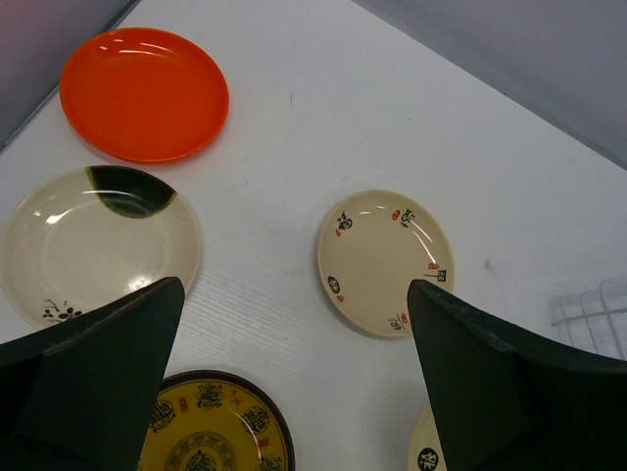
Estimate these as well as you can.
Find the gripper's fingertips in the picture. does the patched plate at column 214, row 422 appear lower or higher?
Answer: lower
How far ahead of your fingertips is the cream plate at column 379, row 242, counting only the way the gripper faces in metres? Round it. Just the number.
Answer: 0.17
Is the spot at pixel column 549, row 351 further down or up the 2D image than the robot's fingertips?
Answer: down
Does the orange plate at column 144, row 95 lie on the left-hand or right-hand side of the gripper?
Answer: left
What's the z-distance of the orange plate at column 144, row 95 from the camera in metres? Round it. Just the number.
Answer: 0.37
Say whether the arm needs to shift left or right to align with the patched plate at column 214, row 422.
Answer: left
